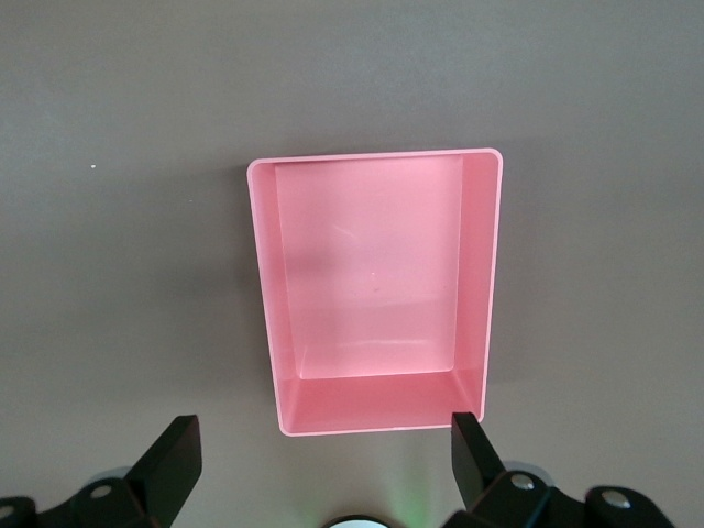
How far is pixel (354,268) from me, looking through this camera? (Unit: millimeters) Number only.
535
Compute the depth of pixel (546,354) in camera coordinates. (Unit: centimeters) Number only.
58.9
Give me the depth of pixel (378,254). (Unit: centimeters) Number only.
52.9
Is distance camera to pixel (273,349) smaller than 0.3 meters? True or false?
False
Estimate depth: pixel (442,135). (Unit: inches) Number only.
19.0
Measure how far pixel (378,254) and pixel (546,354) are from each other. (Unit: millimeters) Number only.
280
